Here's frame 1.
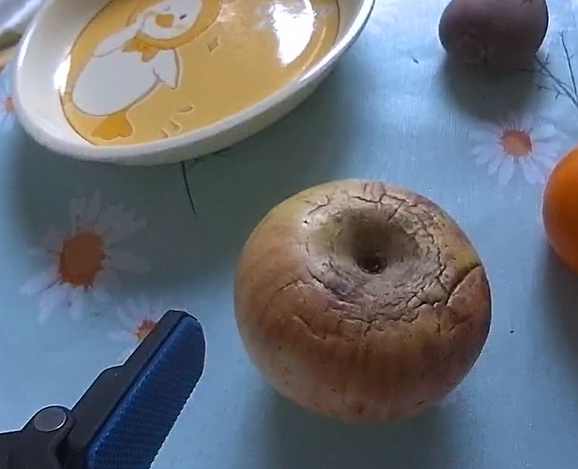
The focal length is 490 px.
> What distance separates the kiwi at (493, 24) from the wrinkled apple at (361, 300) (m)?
0.148
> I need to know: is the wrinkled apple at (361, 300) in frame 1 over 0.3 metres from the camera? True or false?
false
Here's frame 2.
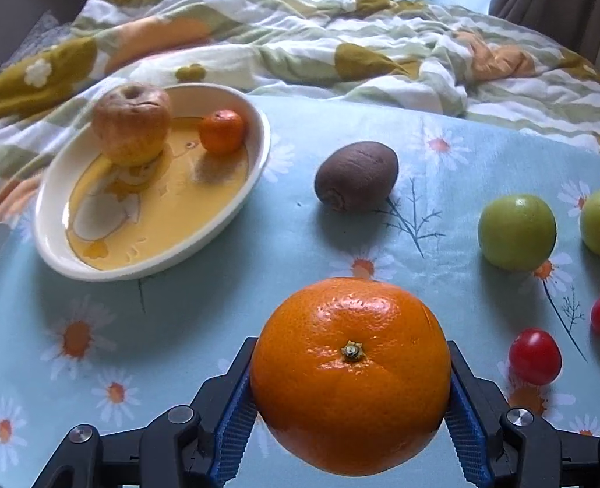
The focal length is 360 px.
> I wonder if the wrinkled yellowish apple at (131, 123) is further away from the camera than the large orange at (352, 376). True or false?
true
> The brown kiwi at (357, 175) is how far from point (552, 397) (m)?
0.183
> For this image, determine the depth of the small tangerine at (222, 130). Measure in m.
0.252
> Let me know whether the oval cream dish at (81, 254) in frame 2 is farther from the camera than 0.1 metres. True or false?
true
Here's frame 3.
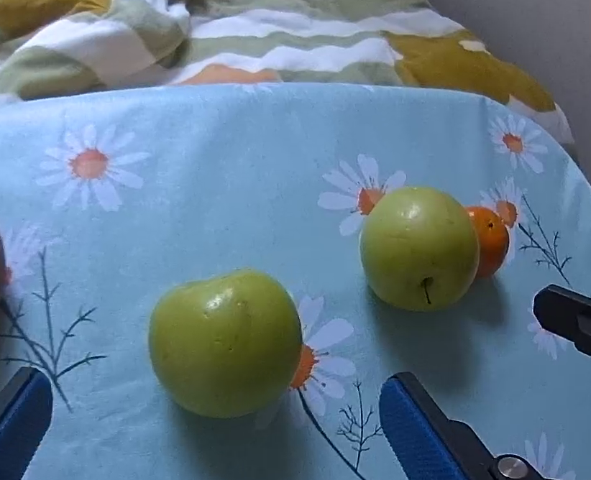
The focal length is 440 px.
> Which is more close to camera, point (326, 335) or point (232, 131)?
point (326, 335)
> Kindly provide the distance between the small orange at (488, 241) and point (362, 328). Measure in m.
0.075
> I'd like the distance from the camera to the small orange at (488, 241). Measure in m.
0.201
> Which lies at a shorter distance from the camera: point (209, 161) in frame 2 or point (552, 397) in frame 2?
point (552, 397) in frame 2
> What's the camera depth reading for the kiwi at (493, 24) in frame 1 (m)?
0.186
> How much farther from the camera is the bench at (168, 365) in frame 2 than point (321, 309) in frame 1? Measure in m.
0.077
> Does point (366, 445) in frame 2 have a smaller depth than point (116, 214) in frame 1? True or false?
true
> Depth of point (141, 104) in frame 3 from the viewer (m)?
0.221
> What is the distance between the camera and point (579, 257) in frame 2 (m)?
0.210
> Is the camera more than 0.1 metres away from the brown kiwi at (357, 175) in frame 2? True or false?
true
